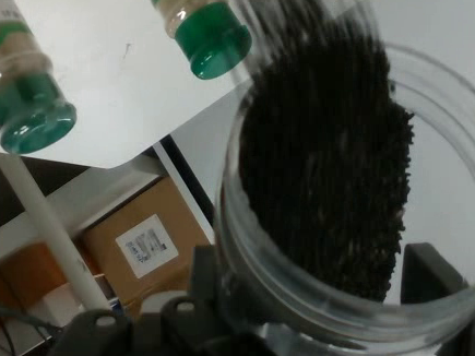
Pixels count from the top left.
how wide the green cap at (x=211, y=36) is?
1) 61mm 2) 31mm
2) 31mm
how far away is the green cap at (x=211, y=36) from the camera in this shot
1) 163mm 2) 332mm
2) 332mm
